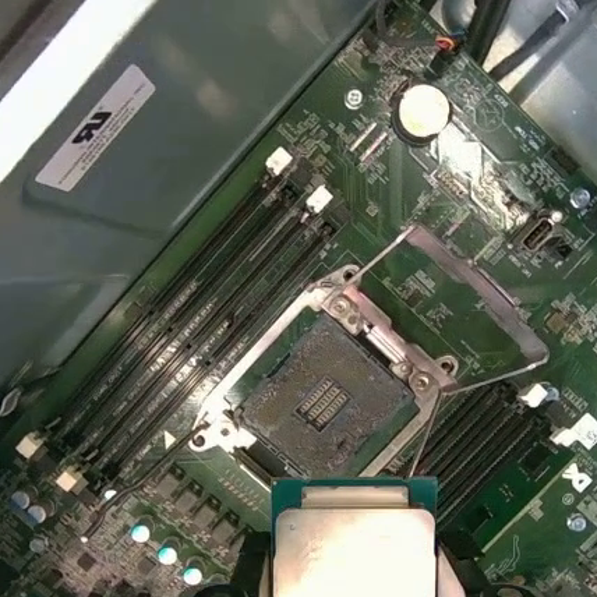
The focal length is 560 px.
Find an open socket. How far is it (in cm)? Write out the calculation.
Pixel: (320, 399)
Endpoints: (258, 341), (376, 454)
Apparent span = √((376 - 258)² + (454 - 341)²) = 163 px
Physical span ≈ 7.0 cm
Distance = focal length · physical span / apparent span = 560 · 7.0 / 163 = 24.0 cm
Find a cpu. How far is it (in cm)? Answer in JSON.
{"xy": [352, 573], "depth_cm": 14.7}
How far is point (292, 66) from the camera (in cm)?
19.1
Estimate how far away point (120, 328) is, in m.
0.230
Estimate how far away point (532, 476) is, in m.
0.219
